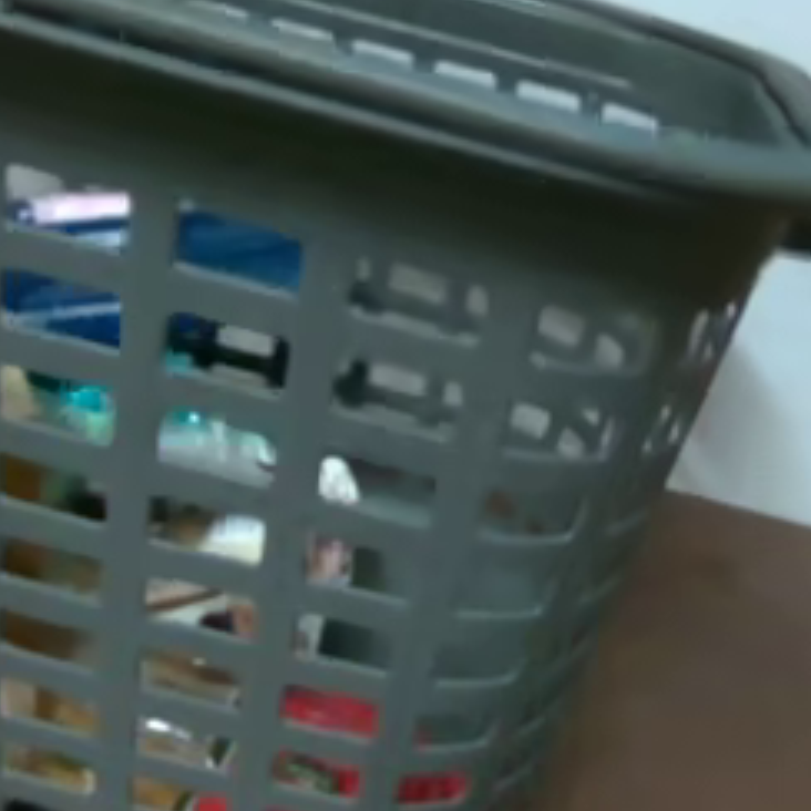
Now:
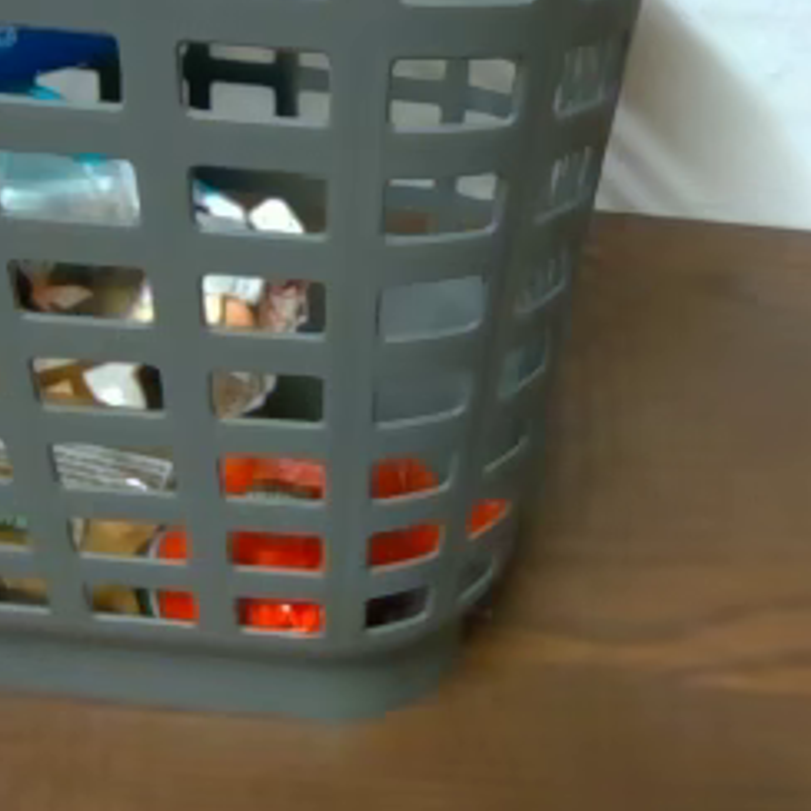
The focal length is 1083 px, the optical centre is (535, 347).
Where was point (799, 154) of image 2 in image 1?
[810, 457]
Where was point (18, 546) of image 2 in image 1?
[79, 789]
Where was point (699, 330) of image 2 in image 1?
[697, 618]
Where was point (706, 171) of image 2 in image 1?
[724, 460]
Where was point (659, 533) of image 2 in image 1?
out of view
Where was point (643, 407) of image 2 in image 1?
[635, 693]
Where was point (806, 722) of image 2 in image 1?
out of view
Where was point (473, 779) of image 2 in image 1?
out of view
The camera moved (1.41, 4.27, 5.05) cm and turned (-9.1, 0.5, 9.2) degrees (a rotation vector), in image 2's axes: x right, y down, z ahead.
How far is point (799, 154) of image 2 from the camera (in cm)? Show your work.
Same point in image 1: (810, 457)
Lens distortion: small
With the camera's turn undone = (810, 457) rotated by (9.1, -0.5, -9.2) degrees = (800, 241)
Parallax in y = 241 - 154 = 87 px
Pixels from centre = 241 - 347 = -106 px
Depth = (focal length * move down - pixels from centre * move ahead) / parallax = (1083 * 4.27 - (-106) * 5.05) / 87 = (4624.41 - (-535.3)) / 87 = 5159.71 / 87 = 59.3 cm
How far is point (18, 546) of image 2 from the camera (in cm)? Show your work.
Same point in image 1: (79, 789)
Lens distortion: small
With the camera's turn undone = (79, 789) rotated by (9.1, -0.5, -9.2) degrees = (152, 664)
Parallax in x = 152 - 18 = 134 px
Pixels from centre = 152 - 535 = -383 px
Depth = (focal length * move right - pixels from centre * move ahead) / parallax = (1083 * 1.41 - (-383) * 5.05) / 134 = (1527.03 - (-1934.15)) / 134 = 3461.18 / 134 = 25.8 cm
